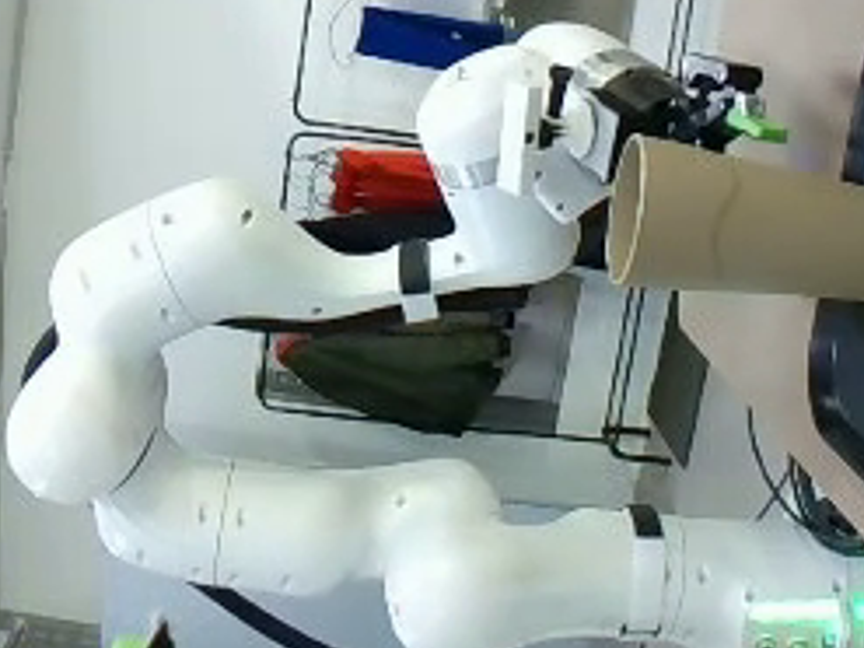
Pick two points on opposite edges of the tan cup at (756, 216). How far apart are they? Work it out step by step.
Physical span: about 8.0 cm
Opposite edges: (750, 292), (762, 148)
Apparent span = sqrt((762 - 750)^2 + (292 - 148)^2) = 144 px
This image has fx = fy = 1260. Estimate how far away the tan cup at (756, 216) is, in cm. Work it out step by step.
Distance = focal length * physical span / apparent span = 1260 * 8.0 / 144 = 70.0 cm
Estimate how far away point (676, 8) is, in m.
4.292
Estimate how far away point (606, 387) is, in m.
4.575
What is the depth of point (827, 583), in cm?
101.7
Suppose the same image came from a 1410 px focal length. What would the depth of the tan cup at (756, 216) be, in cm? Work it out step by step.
Distance = focal length * physical span / apparent span = 1410 * 8.0 / 144 = 78.3 cm
